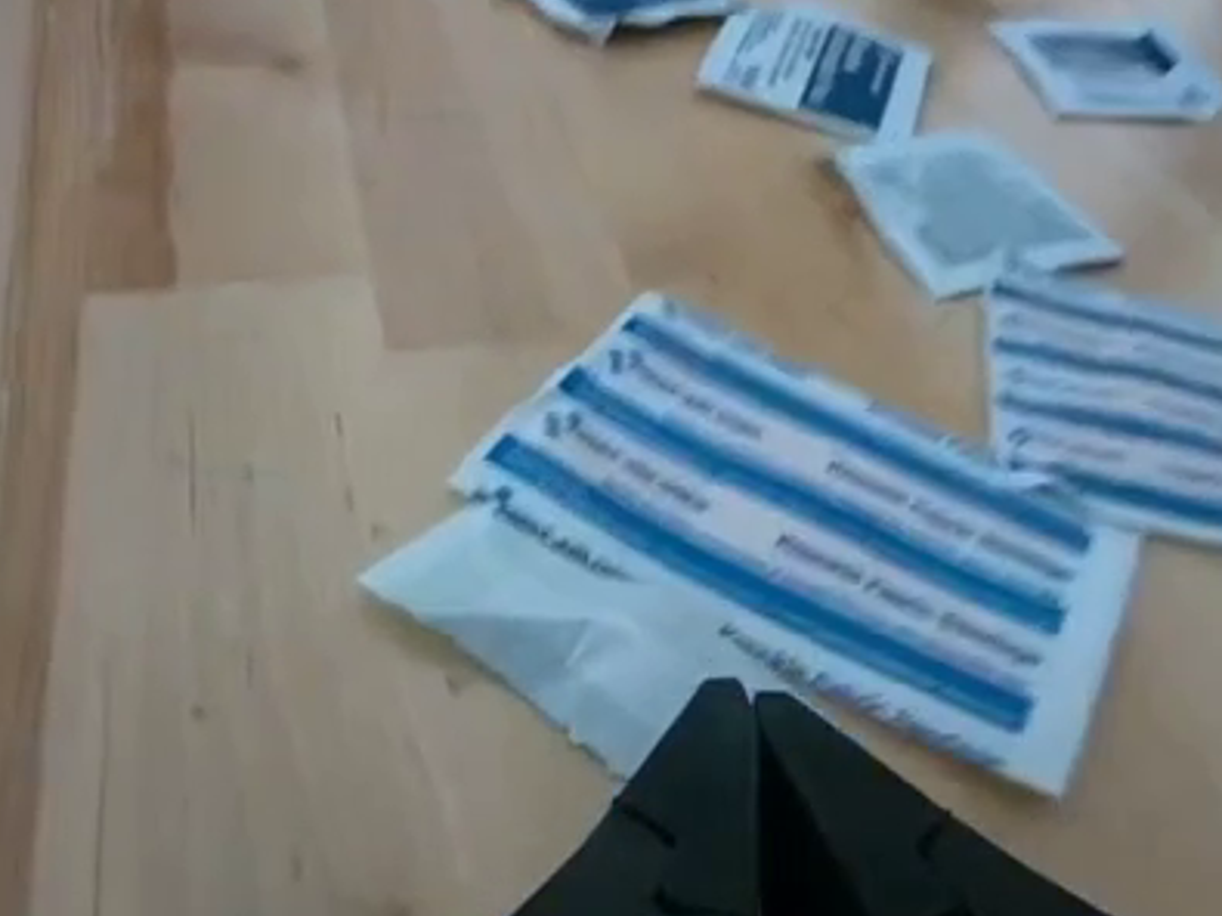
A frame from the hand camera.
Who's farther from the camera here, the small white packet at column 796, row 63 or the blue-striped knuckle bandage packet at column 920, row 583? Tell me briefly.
Farther: the small white packet
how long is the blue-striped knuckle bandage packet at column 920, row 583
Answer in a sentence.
I'd say 3.5 inches.
